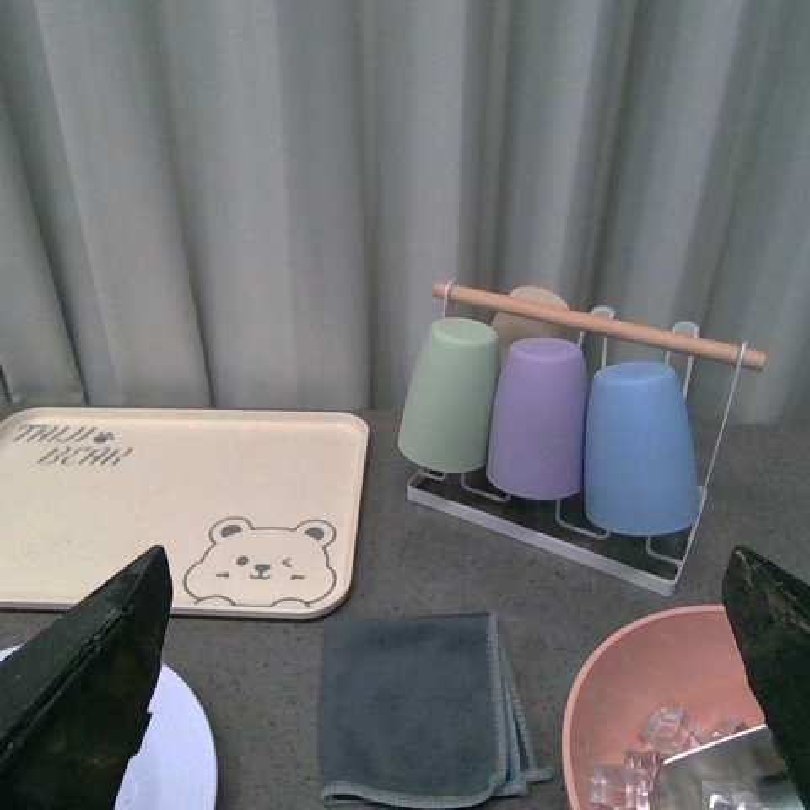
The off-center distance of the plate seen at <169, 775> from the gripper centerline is 4.8 in to the left.
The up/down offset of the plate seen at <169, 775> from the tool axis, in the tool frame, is 11.0 in down.
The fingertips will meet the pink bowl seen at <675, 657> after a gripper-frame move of 5.9 in to the right, 8.8 in down and 6.7 in forward.
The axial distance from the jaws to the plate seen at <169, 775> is 5.4 in.
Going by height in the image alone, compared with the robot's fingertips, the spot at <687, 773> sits lower.
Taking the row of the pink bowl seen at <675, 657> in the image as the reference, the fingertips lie above it.
